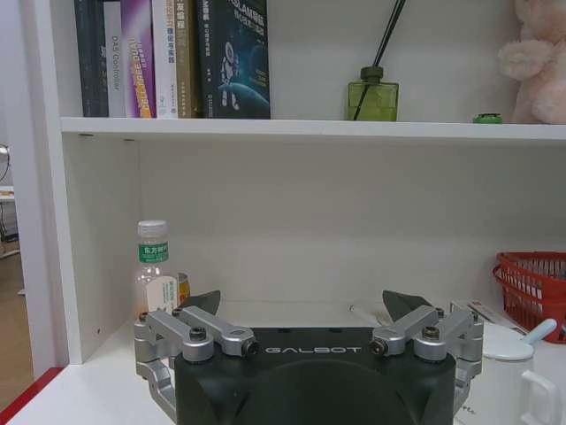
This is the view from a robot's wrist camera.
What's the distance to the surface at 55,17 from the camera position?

0.414 metres

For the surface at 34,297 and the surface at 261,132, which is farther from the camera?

the surface at 34,297

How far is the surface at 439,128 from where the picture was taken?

0.426 metres

